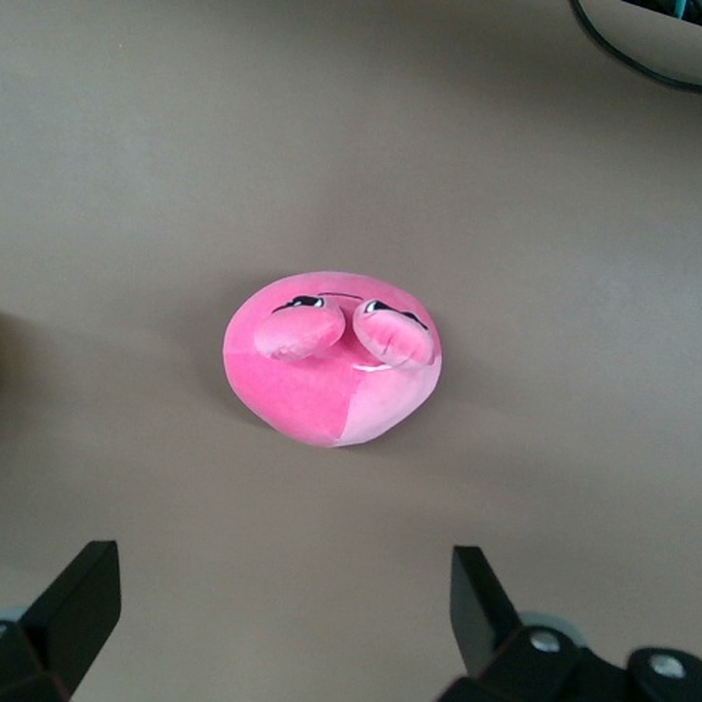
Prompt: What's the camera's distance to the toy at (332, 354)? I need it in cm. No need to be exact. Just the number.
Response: 41

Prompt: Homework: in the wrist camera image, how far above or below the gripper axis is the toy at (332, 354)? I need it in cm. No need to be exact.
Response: up: 3

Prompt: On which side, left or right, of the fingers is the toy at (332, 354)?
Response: right

